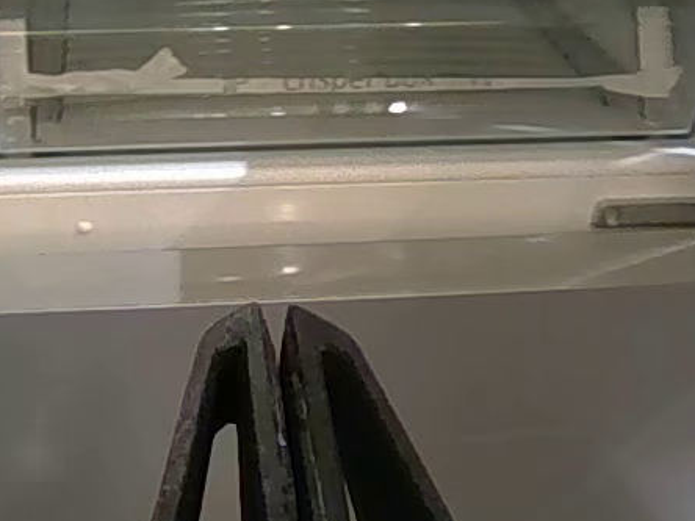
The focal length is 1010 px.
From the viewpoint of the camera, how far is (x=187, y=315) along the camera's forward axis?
572 mm

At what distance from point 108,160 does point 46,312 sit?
10.4cm

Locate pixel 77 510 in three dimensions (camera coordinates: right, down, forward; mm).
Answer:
(-182, 166, 646)

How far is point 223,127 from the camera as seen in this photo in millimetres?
616

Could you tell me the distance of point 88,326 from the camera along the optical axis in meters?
0.56

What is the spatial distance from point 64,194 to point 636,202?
1.154ft

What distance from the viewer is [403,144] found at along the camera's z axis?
63.7 cm

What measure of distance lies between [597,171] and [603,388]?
0.14 metres

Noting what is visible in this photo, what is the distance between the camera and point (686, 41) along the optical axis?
64.9cm

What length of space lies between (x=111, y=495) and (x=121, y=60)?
10.95 inches

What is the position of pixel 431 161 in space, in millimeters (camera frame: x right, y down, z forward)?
(46, -59, 635)

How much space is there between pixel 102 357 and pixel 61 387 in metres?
0.03

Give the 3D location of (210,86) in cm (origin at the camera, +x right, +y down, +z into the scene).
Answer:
(-8.2, -10.1, 59.4)

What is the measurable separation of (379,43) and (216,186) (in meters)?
0.13

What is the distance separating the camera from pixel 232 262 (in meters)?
0.60

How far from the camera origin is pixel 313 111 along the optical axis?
621mm

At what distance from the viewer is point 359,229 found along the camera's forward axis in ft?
2.10

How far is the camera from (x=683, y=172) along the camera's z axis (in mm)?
665
